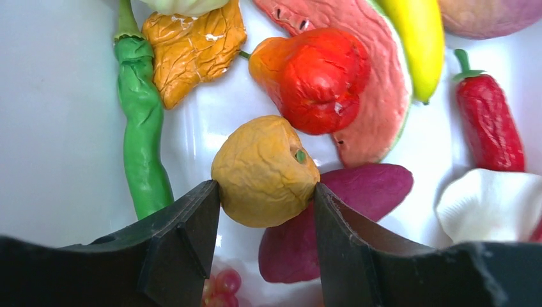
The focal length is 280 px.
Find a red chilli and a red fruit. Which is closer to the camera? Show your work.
Red chilli: at (489, 125), depth ≈ 18.1 cm
Red fruit: at (319, 80), depth ≈ 13.8 cm
Comparison: 13.8 < 18.1
Closer: red fruit
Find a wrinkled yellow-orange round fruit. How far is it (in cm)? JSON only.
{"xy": [262, 166], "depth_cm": 13.0}
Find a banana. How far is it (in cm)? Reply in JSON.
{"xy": [418, 38], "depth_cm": 17.2}
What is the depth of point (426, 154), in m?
0.206
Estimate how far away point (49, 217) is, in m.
0.114
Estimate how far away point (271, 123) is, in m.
0.139
